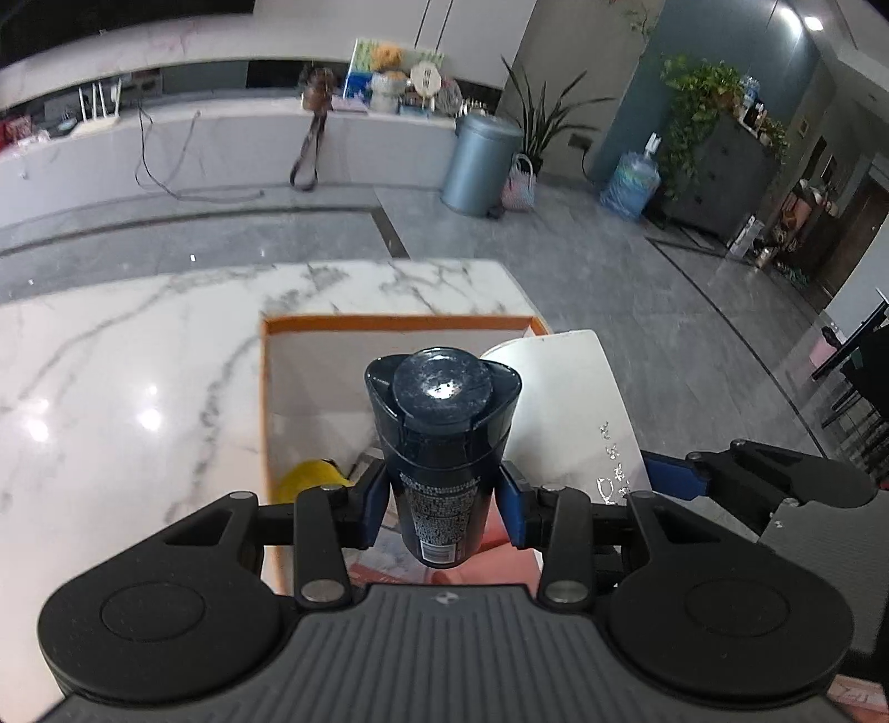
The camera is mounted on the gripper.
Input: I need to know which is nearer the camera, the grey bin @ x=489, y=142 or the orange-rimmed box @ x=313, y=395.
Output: The orange-rimmed box.
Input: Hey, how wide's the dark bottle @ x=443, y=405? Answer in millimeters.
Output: ~34 mm.
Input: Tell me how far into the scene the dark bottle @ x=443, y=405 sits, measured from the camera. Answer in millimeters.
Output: ~99 mm.
